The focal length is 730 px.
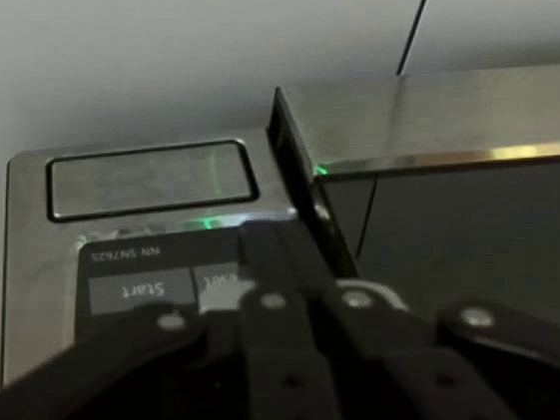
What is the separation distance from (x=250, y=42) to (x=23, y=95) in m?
0.081

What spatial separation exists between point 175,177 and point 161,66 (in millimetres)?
46

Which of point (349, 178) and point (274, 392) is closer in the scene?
point (274, 392)

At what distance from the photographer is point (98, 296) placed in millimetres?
197

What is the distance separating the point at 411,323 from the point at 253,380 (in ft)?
0.127

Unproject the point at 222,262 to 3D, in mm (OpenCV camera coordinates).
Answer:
(-17, 15, 210)

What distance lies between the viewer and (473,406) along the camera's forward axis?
3.91 inches

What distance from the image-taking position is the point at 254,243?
15.5cm

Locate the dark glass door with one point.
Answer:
(501,254)

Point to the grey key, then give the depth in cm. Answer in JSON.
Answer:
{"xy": [215, 277], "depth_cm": 20.6}

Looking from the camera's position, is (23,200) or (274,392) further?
(23,200)

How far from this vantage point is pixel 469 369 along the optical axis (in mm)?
109

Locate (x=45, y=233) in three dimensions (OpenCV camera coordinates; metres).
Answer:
(-0.069, 0.007, 0.209)

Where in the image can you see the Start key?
(142, 292)

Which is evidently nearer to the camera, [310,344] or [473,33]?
[310,344]

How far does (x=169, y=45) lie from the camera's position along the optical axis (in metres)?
0.246

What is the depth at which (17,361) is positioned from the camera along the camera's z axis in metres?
0.181

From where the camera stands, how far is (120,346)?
110 mm

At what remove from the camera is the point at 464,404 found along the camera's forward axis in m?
0.099
